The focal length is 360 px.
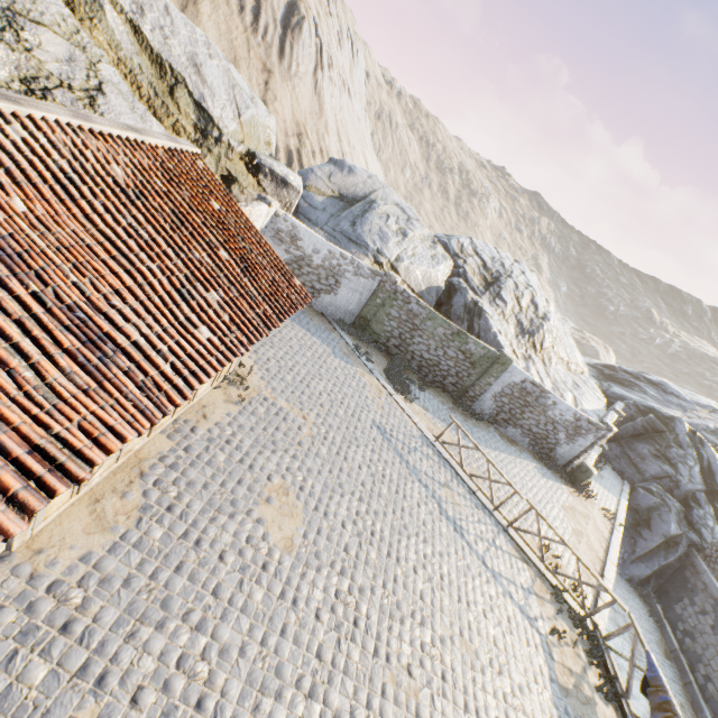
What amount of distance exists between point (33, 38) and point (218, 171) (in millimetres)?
5549

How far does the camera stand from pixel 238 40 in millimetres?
29125

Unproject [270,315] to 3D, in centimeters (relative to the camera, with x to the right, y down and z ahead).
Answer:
(-174, -86, 711)

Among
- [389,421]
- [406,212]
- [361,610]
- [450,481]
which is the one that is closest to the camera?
[361,610]

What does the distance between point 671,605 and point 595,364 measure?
74.0 ft

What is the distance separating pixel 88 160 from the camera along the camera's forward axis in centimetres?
525

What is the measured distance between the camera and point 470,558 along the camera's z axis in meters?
9.66

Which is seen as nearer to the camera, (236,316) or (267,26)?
(236,316)

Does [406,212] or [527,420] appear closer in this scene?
[527,420]

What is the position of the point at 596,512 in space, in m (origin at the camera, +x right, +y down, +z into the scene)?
(10.90, 7.03, 16.48)

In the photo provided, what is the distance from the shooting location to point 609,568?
13.0 metres

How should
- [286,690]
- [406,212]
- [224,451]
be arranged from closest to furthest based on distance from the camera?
[286,690] < [224,451] < [406,212]

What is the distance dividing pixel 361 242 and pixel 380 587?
1390cm

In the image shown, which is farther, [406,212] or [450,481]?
[406,212]

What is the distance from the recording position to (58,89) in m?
9.10

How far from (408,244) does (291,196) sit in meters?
6.31

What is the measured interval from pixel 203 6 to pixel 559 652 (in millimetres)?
41991

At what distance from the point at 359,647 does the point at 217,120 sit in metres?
16.2

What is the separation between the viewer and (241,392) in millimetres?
9727

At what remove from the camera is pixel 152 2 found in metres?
12.1

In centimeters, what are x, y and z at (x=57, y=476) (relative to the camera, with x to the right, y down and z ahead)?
(-251, 98, 300)

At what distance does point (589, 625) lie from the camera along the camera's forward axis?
9.77 metres

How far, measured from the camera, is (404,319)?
16.4m
